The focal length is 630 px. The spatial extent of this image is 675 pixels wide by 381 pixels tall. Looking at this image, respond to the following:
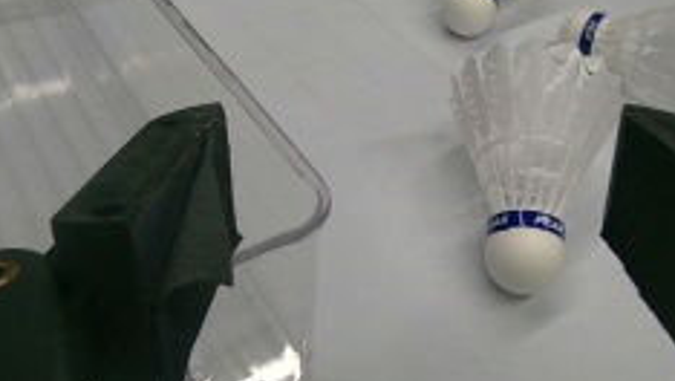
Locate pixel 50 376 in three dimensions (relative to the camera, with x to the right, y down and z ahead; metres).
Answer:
(-0.027, 0.017, 0.061)

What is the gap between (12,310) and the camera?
0.227 ft

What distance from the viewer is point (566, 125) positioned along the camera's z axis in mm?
294

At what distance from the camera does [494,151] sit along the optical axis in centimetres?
29.8

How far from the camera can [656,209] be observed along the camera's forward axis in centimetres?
9.4

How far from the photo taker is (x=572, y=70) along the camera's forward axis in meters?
0.296

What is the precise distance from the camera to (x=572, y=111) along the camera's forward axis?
29.4 cm

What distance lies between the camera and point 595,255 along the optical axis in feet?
1.049

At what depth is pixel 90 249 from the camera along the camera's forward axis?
7.8cm

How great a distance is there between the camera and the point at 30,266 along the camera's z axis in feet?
0.250
